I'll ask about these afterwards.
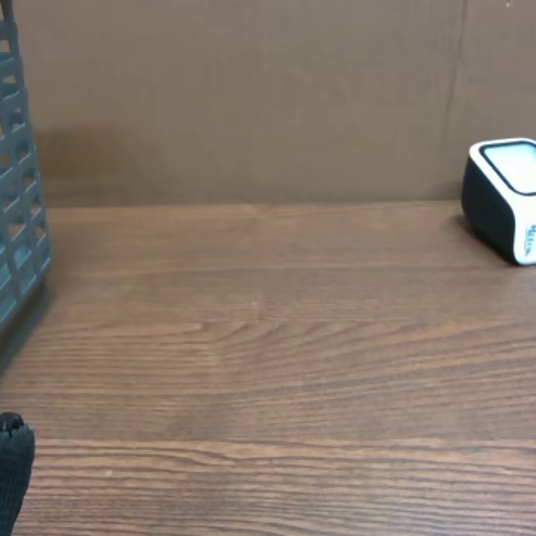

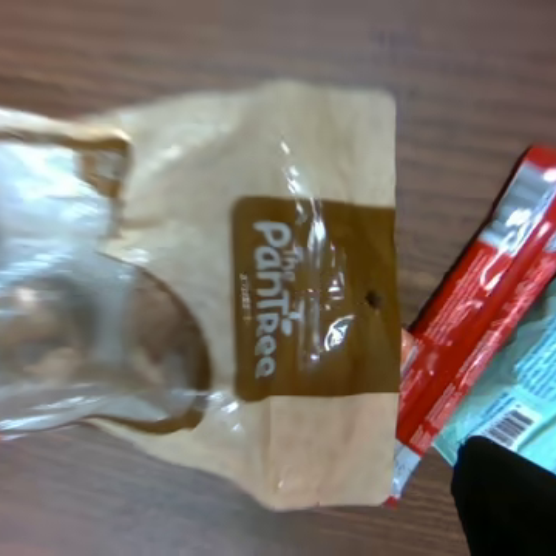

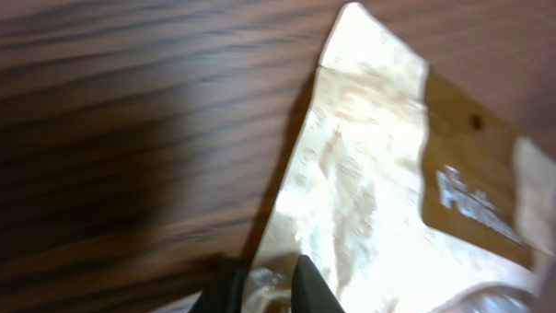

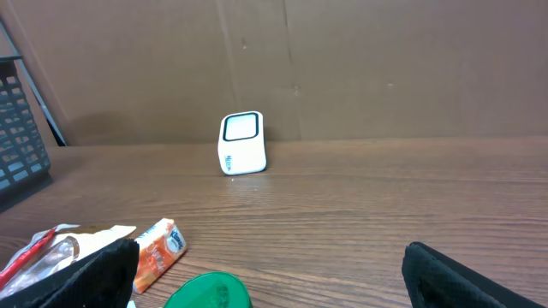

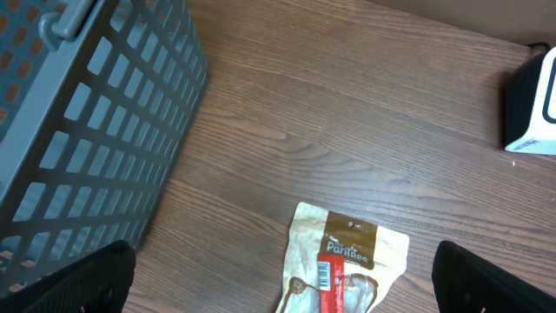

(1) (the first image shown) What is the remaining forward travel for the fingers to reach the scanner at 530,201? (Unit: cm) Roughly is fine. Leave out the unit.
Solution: 36
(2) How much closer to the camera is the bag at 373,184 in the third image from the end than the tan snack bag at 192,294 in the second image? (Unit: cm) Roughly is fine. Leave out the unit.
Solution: 8
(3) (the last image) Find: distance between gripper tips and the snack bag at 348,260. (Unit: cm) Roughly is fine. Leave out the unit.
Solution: 29
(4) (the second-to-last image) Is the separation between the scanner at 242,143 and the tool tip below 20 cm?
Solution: no
